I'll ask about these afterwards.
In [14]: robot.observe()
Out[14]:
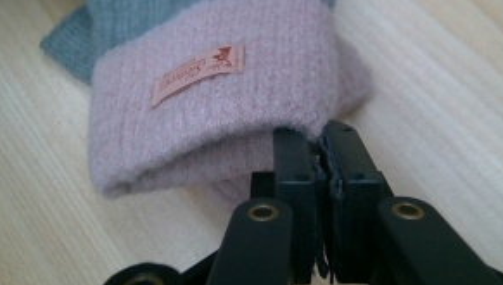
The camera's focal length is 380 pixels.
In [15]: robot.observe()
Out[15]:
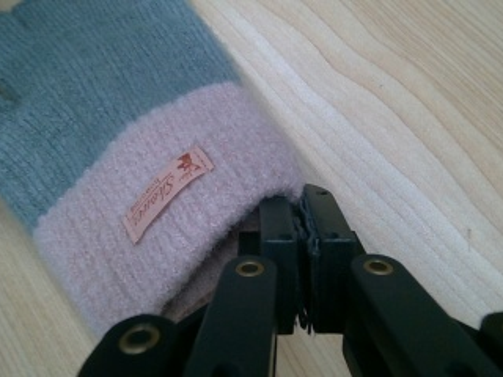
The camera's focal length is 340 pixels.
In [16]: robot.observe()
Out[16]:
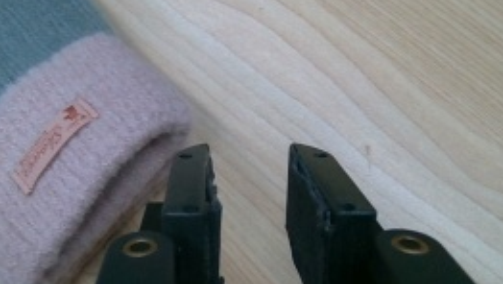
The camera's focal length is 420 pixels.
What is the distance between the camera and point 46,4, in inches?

6.3 inches

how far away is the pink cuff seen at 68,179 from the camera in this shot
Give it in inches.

4.5 inches

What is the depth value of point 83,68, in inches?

5.1 inches

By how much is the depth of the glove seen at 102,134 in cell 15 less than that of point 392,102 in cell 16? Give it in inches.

1.3 inches

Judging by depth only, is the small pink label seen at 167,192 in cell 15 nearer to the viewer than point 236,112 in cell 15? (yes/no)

yes

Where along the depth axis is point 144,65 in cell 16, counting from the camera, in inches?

5.5 inches

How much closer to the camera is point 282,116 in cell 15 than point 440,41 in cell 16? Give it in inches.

1.2 inches

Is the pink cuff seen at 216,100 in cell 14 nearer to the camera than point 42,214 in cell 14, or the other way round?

the pink cuff seen at 216,100 in cell 14

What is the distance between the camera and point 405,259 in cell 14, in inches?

2.2 inches

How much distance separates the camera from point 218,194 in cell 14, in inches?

6.1 inches

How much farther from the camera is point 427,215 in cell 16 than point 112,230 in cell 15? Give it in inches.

1.6 inches

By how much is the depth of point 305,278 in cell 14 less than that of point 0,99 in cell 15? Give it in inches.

2.8 inches

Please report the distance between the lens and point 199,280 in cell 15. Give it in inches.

4.6 inches

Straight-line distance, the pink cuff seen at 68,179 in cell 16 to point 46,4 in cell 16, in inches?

3.3 inches

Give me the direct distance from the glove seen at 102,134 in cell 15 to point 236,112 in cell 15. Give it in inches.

2.2 inches

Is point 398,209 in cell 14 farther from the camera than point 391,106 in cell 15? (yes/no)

no

